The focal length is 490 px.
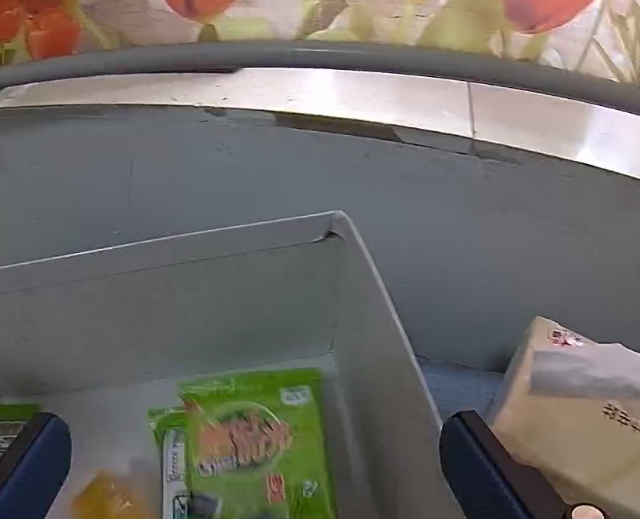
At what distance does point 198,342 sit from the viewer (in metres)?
0.284

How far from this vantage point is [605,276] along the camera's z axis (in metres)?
0.338

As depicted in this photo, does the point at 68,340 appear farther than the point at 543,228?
No

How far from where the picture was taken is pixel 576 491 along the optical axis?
0.184 m

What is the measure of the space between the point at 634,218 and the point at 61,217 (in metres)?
0.531

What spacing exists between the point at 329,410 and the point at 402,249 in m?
0.146

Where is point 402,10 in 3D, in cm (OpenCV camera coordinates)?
(5.4, -15.1, 26.5)

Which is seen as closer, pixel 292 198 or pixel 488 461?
pixel 488 461

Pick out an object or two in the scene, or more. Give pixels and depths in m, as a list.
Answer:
- tissue pack [612,424]: 0.193 m
- white box [111,275]: 0.241 m
- yellow jelly cup [109,506]: 0.224 m

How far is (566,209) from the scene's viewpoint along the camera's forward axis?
318mm

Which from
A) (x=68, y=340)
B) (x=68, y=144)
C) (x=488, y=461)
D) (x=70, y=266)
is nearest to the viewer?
(x=488, y=461)

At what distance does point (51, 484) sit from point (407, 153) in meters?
0.296

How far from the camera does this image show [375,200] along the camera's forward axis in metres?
0.357

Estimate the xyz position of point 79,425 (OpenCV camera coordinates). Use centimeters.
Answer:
(-15.6, 10.9, 27.5)

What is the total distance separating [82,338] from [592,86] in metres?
0.362

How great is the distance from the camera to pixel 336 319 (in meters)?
0.291

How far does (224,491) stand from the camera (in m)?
0.205

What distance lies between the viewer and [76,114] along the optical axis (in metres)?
0.376
